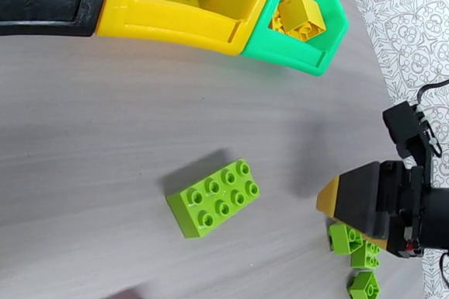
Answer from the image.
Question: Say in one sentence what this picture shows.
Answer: It shows toy bricks and colourful plastic containers on a grey surface, with part of a robot gripper at the right.

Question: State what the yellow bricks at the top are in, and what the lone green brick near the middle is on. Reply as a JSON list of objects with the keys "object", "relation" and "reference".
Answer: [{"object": "yellow bricks", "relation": "in", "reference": "green container"}, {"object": "lone green brick", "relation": "on", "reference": "grey surface"}]

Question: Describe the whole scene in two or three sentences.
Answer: A bright green toy brick lies on a grey, wood-look surface, with more green bricks near a black and yellow-orange gripper part at the right. Along the top are black, yellow and green containers, and the green one holds yellow bricks. A patterned white and grey surface shows at the right edge.

